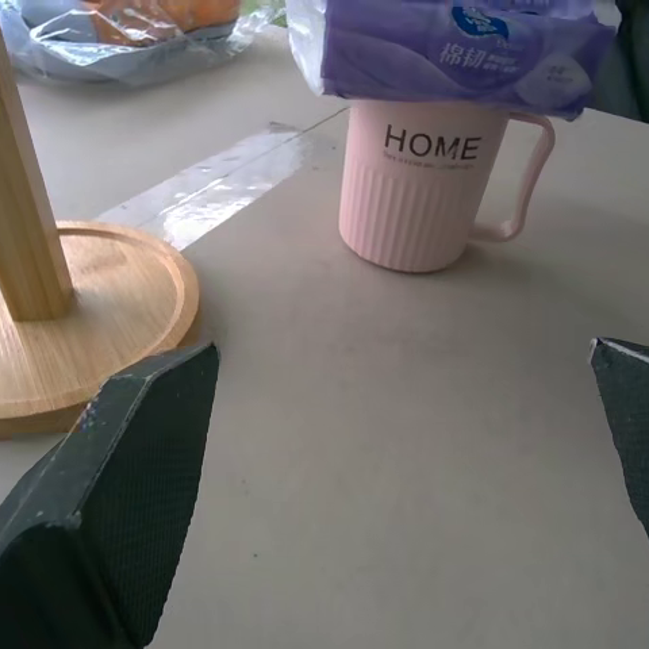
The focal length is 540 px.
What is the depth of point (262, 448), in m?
0.20
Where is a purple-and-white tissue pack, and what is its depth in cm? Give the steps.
Location: (515, 54)
Edges: (296, 59), (601, 59)
Apparent span = 601 − 296 = 305 px
Physical span ≈ 12.5 cm
Depth = focal length × physical span ÷ apparent span = 540 × 12.5 ÷ 305 = 22.1 cm
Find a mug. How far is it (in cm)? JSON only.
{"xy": [419, 158], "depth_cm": 24.6}
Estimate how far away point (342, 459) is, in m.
0.20
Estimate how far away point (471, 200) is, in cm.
27.2
